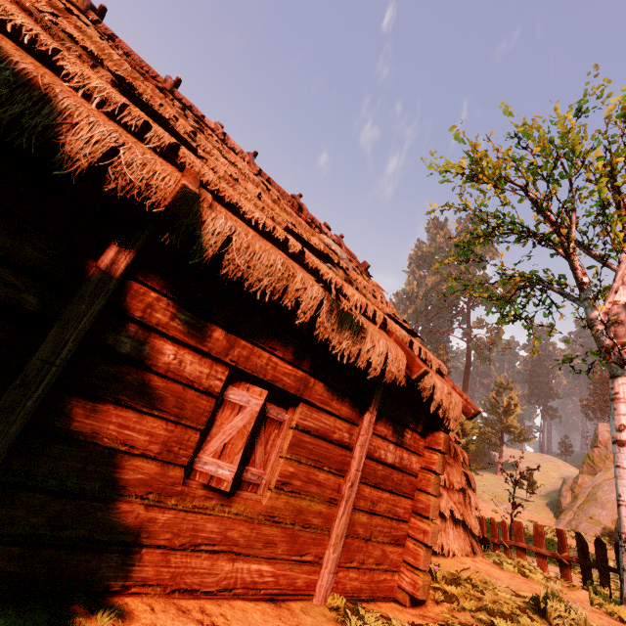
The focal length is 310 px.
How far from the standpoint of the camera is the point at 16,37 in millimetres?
2760

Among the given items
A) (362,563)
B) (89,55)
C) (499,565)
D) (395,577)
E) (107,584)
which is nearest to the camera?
(107,584)

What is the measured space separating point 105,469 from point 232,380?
1421mm

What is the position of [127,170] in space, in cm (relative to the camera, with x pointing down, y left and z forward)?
(-124, 161, 272)

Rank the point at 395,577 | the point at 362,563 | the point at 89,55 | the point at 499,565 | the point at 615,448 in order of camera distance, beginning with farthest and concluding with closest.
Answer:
the point at 615,448 → the point at 499,565 → the point at 395,577 → the point at 362,563 → the point at 89,55

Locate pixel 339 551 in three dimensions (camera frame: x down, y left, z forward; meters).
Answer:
(3.25, -0.37, 4.28)

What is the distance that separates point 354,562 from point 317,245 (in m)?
5.10

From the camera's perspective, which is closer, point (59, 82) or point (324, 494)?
point (59, 82)

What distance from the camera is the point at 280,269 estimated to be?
12.2 ft

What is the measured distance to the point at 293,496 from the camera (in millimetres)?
4016

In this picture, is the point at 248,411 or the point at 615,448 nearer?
the point at 248,411

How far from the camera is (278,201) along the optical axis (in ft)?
21.7

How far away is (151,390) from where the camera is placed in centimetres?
305

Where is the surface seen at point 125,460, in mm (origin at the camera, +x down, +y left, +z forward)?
(1353, 1722, 2877)

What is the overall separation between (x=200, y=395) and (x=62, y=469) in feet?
4.02

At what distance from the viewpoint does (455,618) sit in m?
4.72

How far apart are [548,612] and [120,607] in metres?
5.93

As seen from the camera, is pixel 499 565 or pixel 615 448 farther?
pixel 615 448

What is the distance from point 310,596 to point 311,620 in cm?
50

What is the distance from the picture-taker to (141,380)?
301 centimetres

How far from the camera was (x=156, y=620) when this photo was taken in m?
2.66

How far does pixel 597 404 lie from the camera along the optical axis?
58.3 metres

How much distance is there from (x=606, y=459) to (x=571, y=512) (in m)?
8.93
